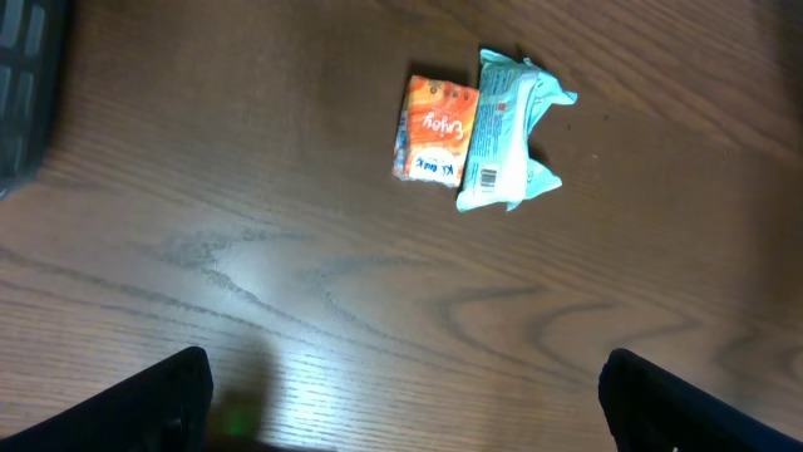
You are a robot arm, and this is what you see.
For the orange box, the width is 5.3 centimetres.
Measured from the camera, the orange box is 29.7 centimetres away.
